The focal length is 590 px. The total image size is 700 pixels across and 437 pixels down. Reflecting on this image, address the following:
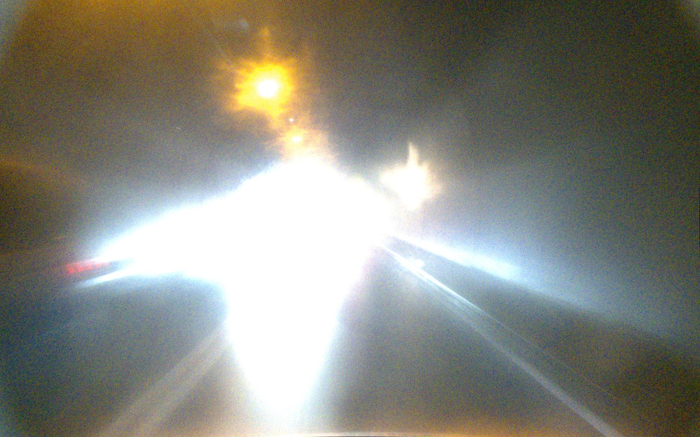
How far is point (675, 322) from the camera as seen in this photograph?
625 cm

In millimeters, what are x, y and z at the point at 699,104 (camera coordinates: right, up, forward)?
(3569, 1093, 6107)

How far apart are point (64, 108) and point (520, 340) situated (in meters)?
11.7

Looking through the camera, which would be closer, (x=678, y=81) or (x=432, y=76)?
(x=678, y=81)

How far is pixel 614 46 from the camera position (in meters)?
7.69

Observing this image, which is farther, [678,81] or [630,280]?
[630,280]

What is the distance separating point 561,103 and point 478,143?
17.7ft

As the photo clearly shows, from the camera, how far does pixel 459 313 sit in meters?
9.48

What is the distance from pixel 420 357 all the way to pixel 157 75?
11687 millimetres

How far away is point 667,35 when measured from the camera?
21.3 ft

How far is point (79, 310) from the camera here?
14.7 feet

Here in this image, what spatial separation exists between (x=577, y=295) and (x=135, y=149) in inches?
582

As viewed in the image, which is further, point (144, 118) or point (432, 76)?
point (144, 118)

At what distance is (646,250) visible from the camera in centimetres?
708

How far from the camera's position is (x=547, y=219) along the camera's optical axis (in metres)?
10.5

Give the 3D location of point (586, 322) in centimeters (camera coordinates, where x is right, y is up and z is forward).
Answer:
(308, -137, 786)

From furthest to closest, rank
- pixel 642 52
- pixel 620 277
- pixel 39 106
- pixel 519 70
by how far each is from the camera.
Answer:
pixel 39 106, pixel 519 70, pixel 620 277, pixel 642 52

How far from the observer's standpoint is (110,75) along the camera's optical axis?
588 inches

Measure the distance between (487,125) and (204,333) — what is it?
9.07 metres

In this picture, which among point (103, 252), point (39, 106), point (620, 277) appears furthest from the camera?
point (39, 106)

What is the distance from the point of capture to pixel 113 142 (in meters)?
17.3

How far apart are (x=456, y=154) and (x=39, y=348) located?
15312mm

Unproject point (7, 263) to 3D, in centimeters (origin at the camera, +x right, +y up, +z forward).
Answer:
(-220, -29, 372)
